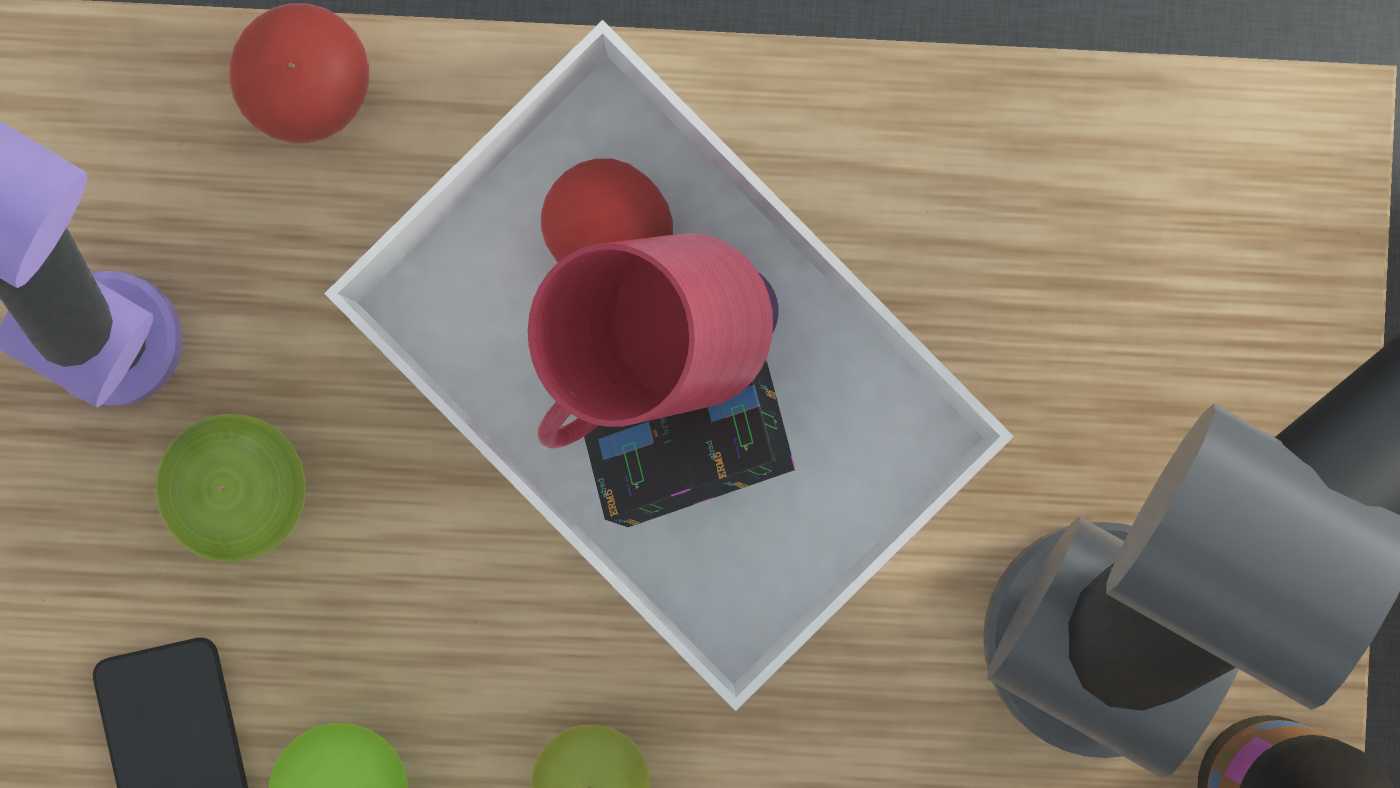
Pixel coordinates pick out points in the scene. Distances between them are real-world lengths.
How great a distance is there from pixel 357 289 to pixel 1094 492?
414 mm

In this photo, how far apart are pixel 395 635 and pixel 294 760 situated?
9.8cm

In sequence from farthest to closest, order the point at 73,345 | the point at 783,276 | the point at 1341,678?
1. the point at 783,276
2. the point at 73,345
3. the point at 1341,678

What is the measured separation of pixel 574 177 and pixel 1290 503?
0.523m

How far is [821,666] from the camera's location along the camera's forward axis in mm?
2096

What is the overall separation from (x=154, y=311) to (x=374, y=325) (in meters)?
0.124

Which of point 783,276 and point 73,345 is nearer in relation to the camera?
point 73,345

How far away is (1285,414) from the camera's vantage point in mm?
2099

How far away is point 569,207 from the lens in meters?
2.032

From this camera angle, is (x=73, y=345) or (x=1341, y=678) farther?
(x=73, y=345)

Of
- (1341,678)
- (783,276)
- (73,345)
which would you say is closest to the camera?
(1341,678)

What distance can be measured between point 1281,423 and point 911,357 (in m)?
0.213

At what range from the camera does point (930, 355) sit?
6.493 feet

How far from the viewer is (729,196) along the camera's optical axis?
2098 millimetres

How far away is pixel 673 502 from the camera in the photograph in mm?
2018

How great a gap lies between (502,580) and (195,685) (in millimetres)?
175

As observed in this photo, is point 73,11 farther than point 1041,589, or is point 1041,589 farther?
point 73,11

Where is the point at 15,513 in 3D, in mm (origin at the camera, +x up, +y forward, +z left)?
(-65, 2097, 371)

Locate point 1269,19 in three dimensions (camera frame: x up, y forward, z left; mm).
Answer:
(264, 2726, -402)

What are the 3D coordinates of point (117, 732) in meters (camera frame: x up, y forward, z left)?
(-0.183, 2.087, 0.315)

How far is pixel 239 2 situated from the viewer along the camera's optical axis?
2725mm

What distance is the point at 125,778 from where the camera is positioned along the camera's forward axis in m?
2.087

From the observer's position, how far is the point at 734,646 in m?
2.093
